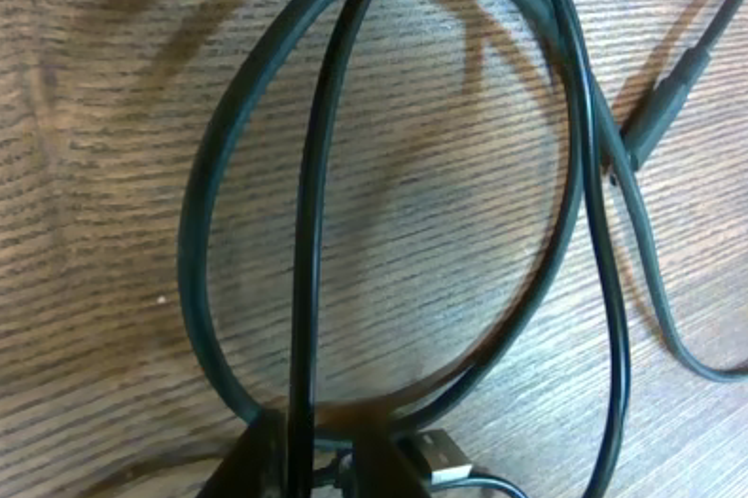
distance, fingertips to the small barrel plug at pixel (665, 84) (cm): 13.8
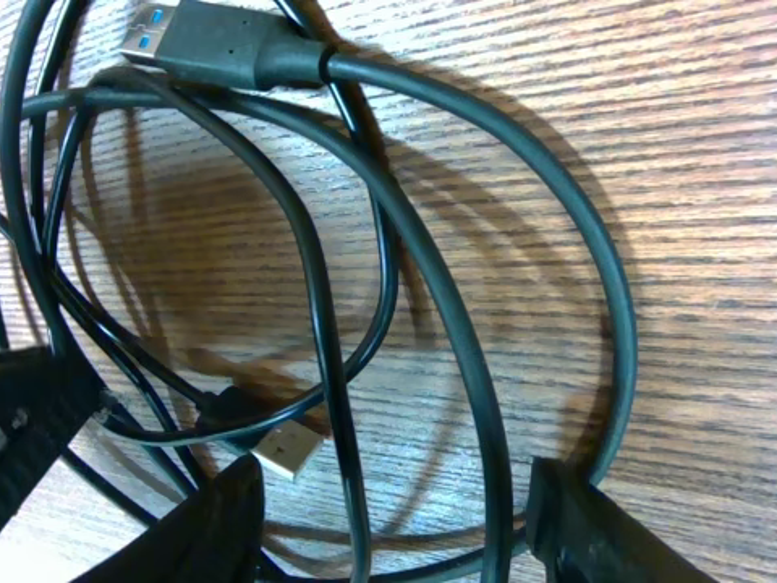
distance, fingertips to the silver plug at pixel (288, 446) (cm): 3.9
